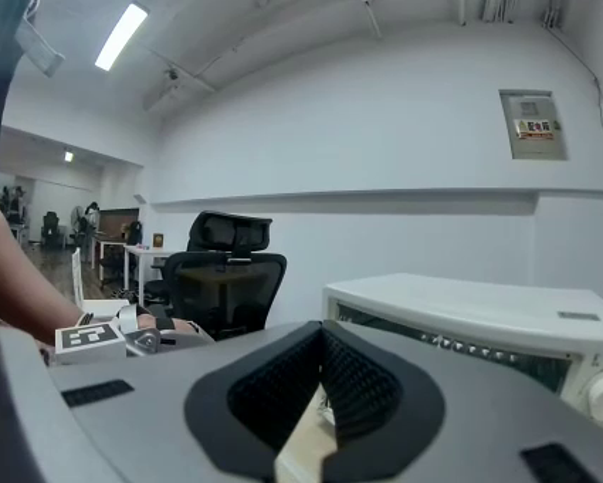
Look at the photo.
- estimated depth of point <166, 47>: 180.7 cm
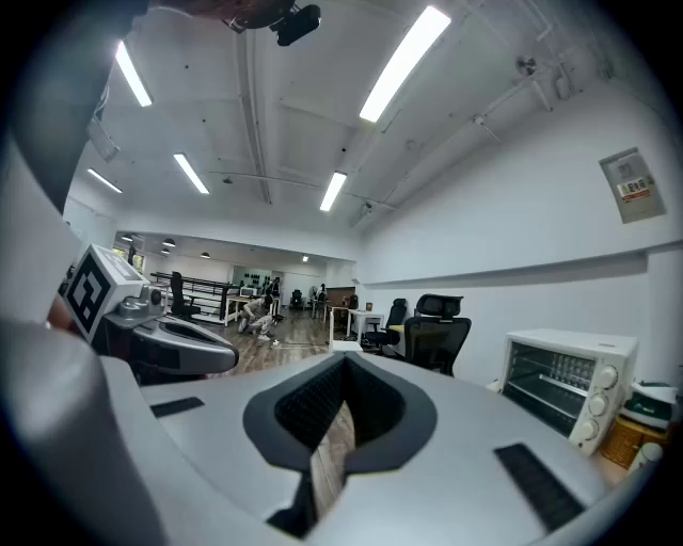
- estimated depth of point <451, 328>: 95.0 cm
